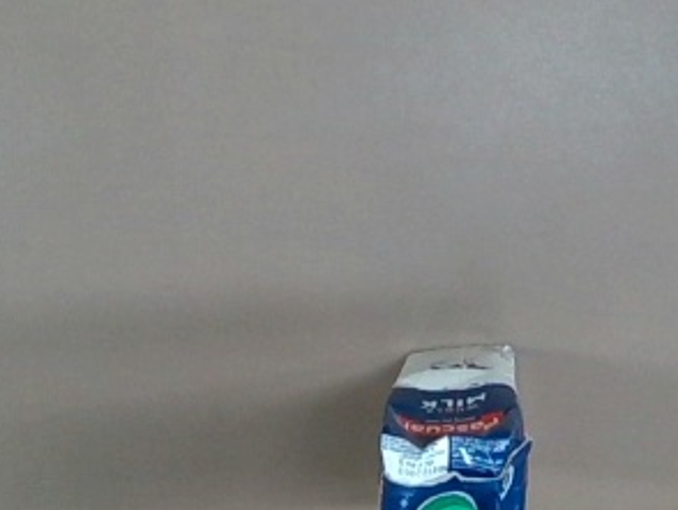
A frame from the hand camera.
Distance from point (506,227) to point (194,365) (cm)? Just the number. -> 23.5
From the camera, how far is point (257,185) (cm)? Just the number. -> 61.4
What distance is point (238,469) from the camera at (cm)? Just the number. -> 63.7
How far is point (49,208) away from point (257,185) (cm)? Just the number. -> 14.4
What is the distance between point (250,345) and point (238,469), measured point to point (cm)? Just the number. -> 9.0
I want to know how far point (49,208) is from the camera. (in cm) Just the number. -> 63.3
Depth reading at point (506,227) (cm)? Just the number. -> 59.6
